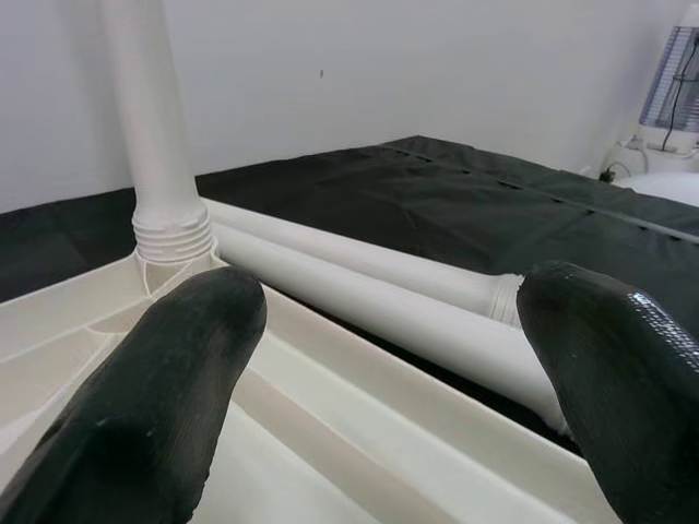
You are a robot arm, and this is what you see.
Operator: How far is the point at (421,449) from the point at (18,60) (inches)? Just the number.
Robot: 15.5
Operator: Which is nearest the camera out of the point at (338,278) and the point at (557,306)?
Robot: point at (557,306)
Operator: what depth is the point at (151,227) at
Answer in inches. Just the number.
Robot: 10.4
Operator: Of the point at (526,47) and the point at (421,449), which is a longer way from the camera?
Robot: point at (526,47)
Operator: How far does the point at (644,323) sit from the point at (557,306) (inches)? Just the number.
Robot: 0.7
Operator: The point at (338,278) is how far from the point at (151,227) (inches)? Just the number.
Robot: 4.6
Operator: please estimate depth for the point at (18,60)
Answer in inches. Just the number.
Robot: 13.0
